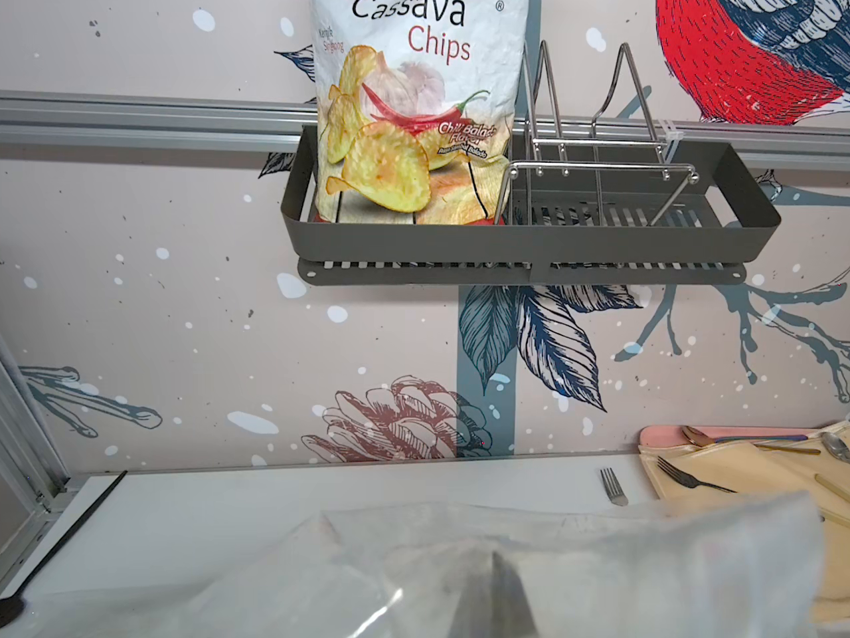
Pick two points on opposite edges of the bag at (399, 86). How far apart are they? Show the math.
Real span ≈ 14.9 cm
Edges: (317, 86), (516, 86)
Span in pixels = 516 - 317 = 199 px
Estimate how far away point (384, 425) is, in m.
0.640
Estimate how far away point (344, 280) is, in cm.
36.8
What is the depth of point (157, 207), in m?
0.473
